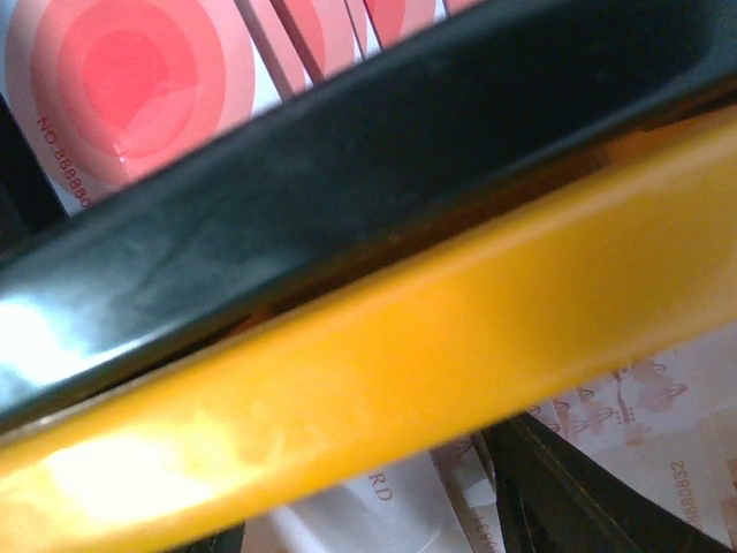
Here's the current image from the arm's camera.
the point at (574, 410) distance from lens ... 10.3 cm.
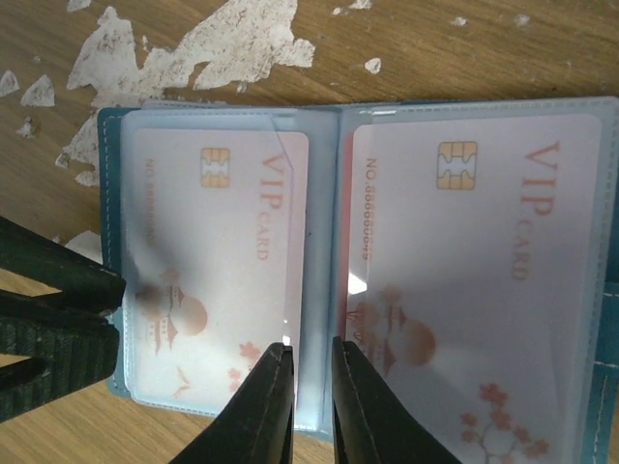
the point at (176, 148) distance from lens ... 11.3 cm.
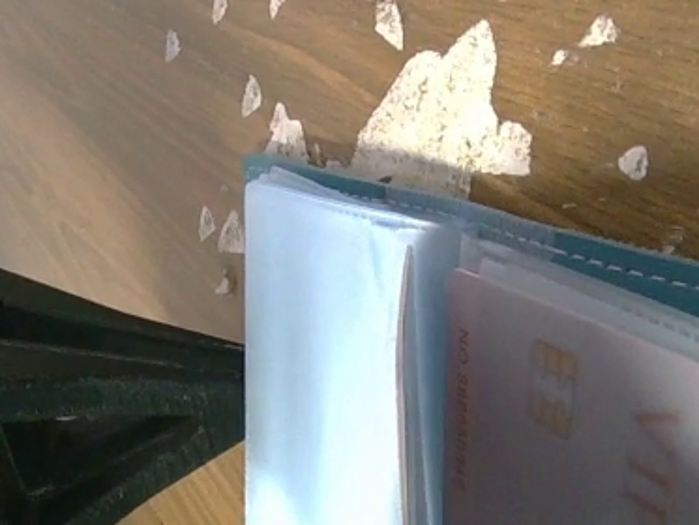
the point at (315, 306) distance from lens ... 13.9 cm.
